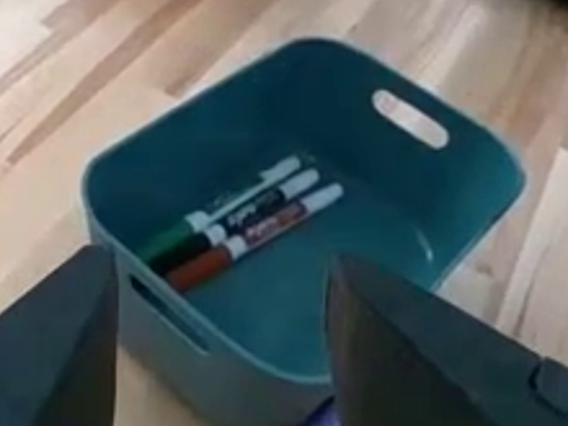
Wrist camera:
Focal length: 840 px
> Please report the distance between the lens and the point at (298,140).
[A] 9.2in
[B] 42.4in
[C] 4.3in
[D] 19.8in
D
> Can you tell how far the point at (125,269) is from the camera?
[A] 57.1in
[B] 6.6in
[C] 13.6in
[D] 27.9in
C
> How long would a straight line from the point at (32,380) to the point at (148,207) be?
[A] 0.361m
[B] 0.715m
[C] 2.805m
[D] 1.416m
A
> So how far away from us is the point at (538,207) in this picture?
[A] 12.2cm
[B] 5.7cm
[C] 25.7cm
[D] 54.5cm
D
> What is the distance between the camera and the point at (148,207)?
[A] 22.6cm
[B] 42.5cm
B
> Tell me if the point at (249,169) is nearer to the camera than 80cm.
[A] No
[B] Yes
B
